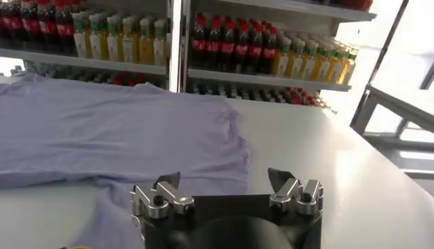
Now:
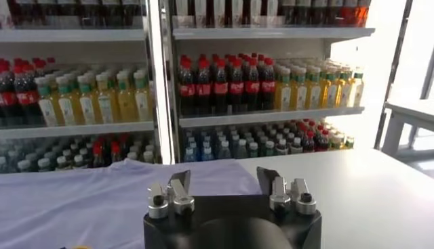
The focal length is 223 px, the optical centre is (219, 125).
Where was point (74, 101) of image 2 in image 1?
[102, 38]
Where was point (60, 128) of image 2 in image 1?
[88, 60]
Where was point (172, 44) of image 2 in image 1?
[191, 1]
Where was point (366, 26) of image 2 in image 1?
[369, 11]
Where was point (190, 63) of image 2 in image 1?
[204, 21]
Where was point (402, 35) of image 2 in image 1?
[395, 25]
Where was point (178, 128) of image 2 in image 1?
[186, 77]
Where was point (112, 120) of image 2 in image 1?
[131, 61]
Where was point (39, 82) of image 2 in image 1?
[75, 17]
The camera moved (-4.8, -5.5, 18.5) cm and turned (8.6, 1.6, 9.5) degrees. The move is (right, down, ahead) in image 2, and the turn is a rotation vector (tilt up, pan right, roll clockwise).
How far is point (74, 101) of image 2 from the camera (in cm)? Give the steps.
Same point in image 1: (102, 38)
Lens distortion: small
Corrected for the turn = (102, 38) rotated by (-8.6, -1.6, -9.5) degrees = (89, 94)
Parallax in x = 89 - 74 = 15 px
Pixels from centre = 89 - 219 = -130 px
Depth = (focal length * move right - pixels from centre * move ahead) / parallax = (223 * (-4.8) - (-130) * 18.5) / 15 = (-1070.4 - (-2405)) / 15 = 1334.6 / 15 = 89.0 cm
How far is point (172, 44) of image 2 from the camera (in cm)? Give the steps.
Same point in image 1: (191, 1)
Lens distortion: small
Corrected for the turn = (191, 1) rotated by (-8.6, -1.6, -9.5) degrees = (170, 47)
Parallax in y = 47 - 44 = 3 px, too small to triangulate
Depth by eye ~ 84.3 cm
